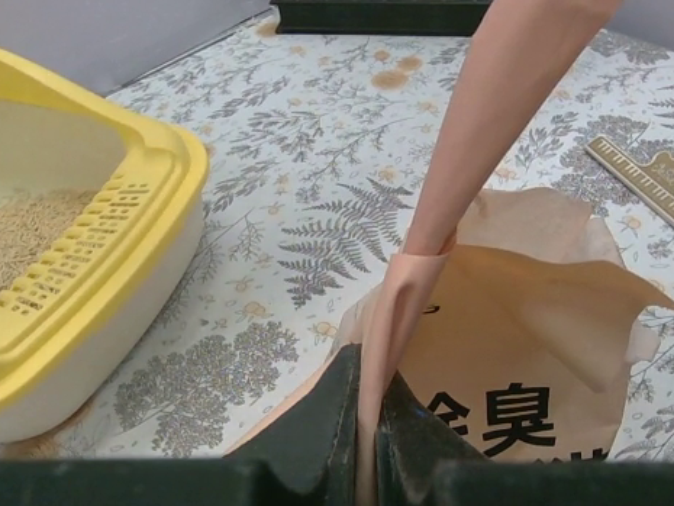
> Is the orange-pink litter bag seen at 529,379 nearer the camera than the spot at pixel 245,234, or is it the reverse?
the orange-pink litter bag seen at 529,379
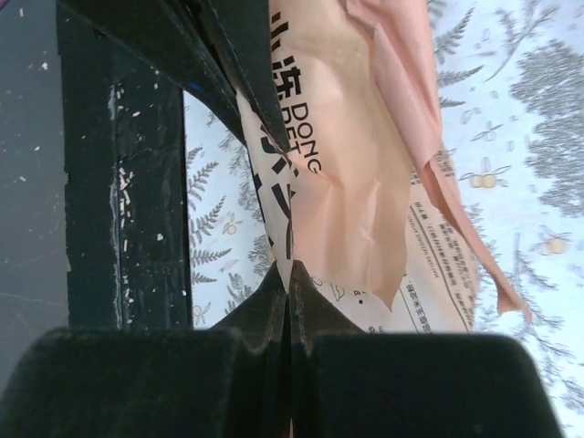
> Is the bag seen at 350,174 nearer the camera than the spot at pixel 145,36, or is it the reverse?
the spot at pixel 145,36
